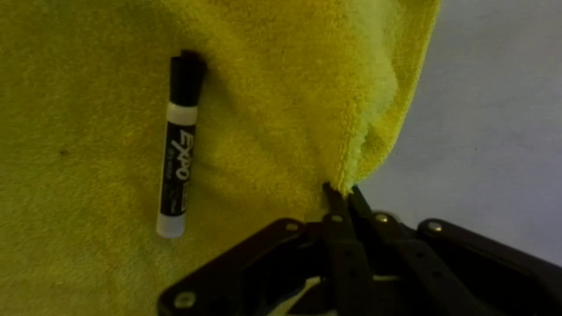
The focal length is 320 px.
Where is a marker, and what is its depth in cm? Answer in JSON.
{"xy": [188, 68], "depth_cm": 15.9}
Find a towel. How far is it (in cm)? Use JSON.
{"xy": [315, 62], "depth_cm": 15.7}
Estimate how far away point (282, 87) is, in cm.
16.6
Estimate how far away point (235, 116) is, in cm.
17.7
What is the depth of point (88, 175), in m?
0.197
